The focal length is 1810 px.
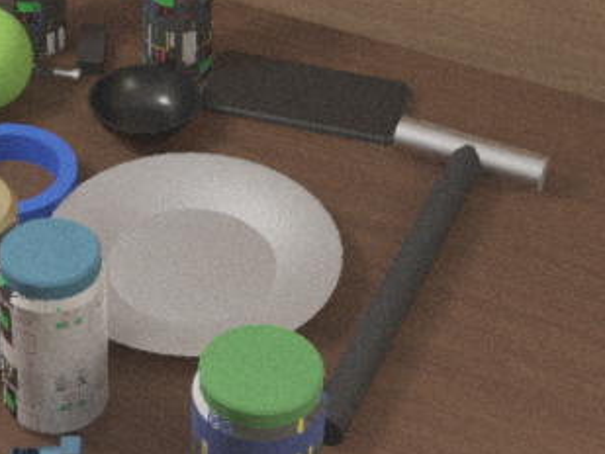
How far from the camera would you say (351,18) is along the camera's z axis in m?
1.628

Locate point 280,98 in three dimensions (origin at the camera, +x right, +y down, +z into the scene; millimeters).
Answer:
(-16, -97, 1364)

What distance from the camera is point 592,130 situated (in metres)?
1.369

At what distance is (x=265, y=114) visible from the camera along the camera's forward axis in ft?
4.425

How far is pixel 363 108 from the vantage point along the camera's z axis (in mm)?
1360

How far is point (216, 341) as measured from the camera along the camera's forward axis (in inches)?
40.48

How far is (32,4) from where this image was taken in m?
1.359

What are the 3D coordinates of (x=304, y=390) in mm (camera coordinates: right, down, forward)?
(1, 90, 1004)

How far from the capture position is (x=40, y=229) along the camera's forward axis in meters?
1.059

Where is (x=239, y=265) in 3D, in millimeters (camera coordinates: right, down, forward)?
(-43, 26, 1229)

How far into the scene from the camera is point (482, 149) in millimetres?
1304

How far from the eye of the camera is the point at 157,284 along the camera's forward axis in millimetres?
1210
